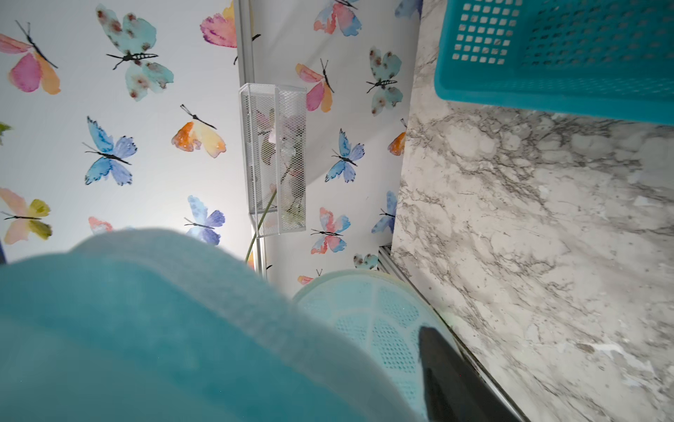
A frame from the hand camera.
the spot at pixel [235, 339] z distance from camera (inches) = 3.9
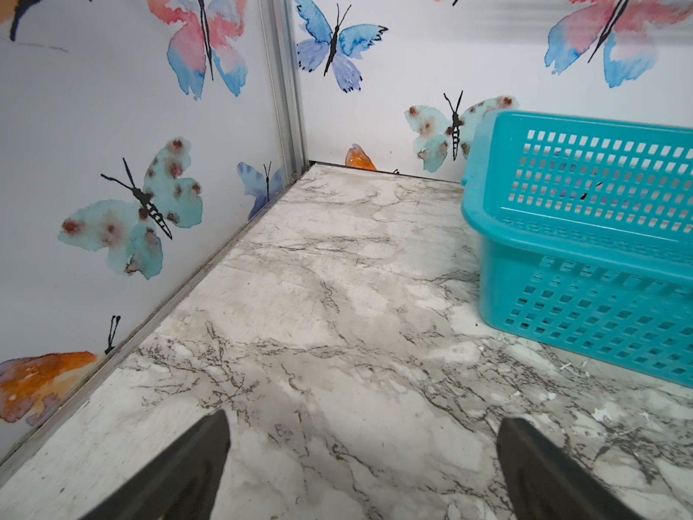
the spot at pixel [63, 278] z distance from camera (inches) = 10.3
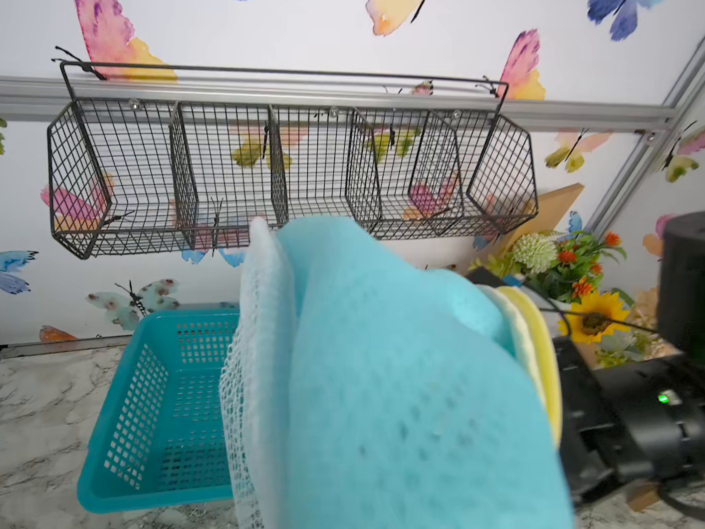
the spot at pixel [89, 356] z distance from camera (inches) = 21.4
